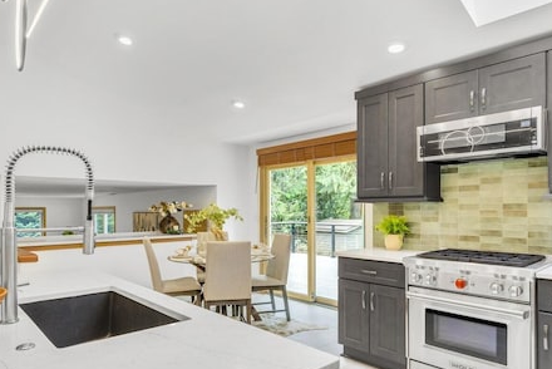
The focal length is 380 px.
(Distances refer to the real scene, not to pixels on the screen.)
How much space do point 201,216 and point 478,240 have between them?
7.86 ft

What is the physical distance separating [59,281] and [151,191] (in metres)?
4.74

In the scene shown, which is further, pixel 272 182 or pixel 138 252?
pixel 272 182

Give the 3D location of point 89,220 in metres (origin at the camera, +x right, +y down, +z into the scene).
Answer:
(-0.77, 0.15, 1.51)

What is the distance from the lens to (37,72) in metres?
3.75

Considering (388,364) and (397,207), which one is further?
(397,207)

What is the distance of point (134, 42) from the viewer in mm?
3375

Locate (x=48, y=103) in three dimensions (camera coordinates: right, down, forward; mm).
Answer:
(-2397, -849, 3855)

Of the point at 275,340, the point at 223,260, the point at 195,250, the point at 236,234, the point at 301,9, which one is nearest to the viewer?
the point at 275,340

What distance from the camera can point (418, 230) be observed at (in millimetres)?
3471

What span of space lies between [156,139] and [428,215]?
327 centimetres

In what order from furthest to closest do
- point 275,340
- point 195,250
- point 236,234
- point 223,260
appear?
point 236,234 → point 195,250 → point 223,260 → point 275,340

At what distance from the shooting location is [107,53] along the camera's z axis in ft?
11.8

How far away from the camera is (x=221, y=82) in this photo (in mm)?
3907

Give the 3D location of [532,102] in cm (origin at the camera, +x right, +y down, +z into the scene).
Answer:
(161, -52, 256)

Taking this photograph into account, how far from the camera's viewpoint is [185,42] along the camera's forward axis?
3274 mm

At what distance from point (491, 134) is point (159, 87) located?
10.5ft

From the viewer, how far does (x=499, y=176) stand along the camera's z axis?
302cm

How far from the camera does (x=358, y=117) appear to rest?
3.50 m

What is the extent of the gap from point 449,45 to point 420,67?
327 mm

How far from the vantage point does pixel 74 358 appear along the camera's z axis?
0.97 meters

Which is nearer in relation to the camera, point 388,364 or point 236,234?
point 388,364

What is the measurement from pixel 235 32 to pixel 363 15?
1.00 meters
